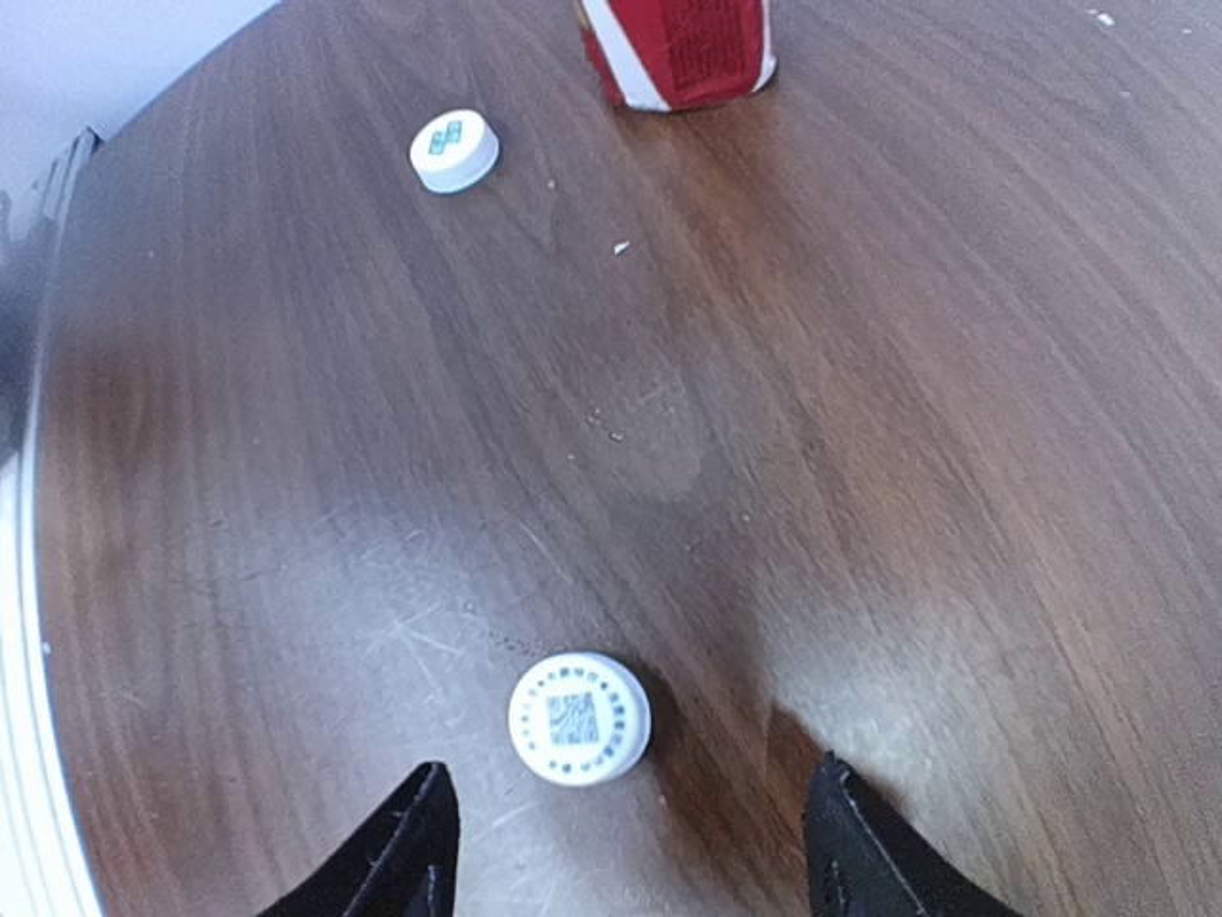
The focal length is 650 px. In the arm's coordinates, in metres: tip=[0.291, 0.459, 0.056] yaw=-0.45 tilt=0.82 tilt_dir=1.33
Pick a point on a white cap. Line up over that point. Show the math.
White cap: at (579, 707)
Spot straight below the gripper: (675, 772)
Error right in the image ≈ -0.018 m
Error up in the image ≈ 0.015 m
Image right, in the arm's axes = (cos(yaw), sin(yaw)) = (cos(-0.45), sin(-0.45)) = (0.900, -0.435)
Image up, in the arm's axes = (-sin(yaw), cos(yaw)) = (0.435, 0.900)
Move = error right · image right + error up · image up = -0.018 · (0.900, -0.435) + 0.015 · (0.435, 0.900) = (-0.010, 0.021) m
Goal = tip + move = (0.291, 0.459) + (-0.010, 0.021) = (0.281, 0.480) m
Distance to move = √((-0.010)² + 0.021²) = 0.023 m
Lined up before moving (within 0.02 m)? 0.023 ≥ 0.02, so no
